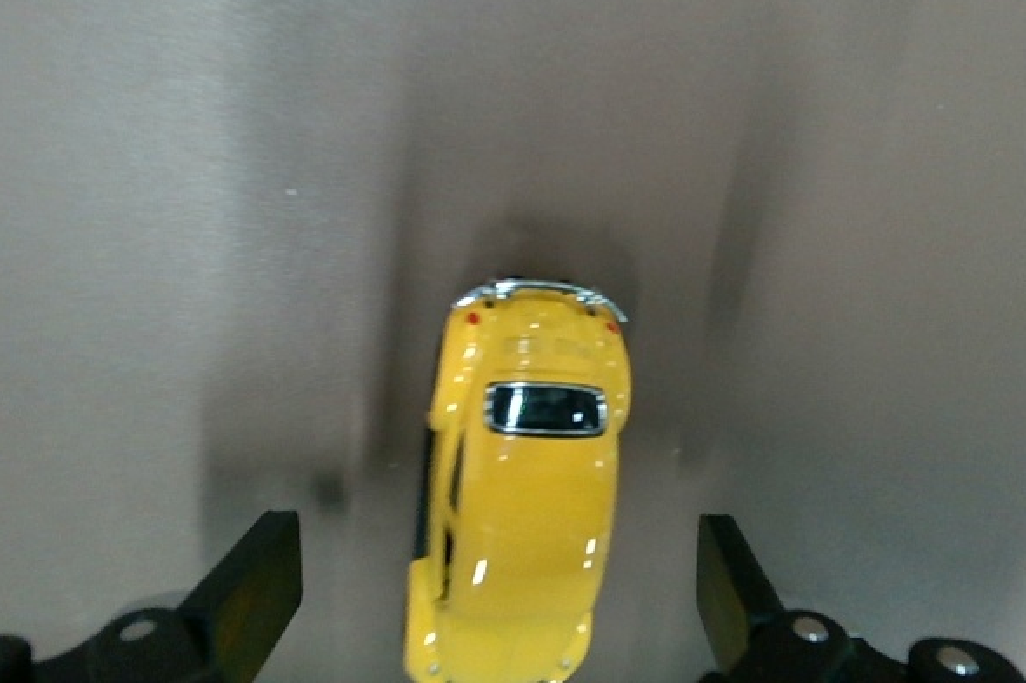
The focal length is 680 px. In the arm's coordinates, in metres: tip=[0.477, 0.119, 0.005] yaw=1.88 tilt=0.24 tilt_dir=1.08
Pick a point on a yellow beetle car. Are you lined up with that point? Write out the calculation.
Yellow beetle car: at (519, 484)
Going straight down, the gripper lands at: (502, 528)
Gap right in the image ~ 0.002 m
Gap up in the image ~ 0.027 m
Image right, in the arm's axes = (cos(yaw), sin(yaw)) = (cos(1.88), sin(1.88)) = (-0.304, 0.953)
Image up, in the arm's axes = (-sin(yaw), cos(yaw)) = (-0.953, -0.304)
Move = gap right * image right + gap up * image up = 0.002 * (-0.304, 0.953) + 0.027 * (-0.953, -0.304) = (-0.026, -0.006) m
Target = tip + move = (0.477, 0.119) + (-0.026, -0.006) = (0.451, 0.113) m
Distance to move = sqrt((-0.026)**2 + (-0.006)**2) = 0.027 m
Lined up (within 0.02 m)? 0.027 >= 0.02, so no
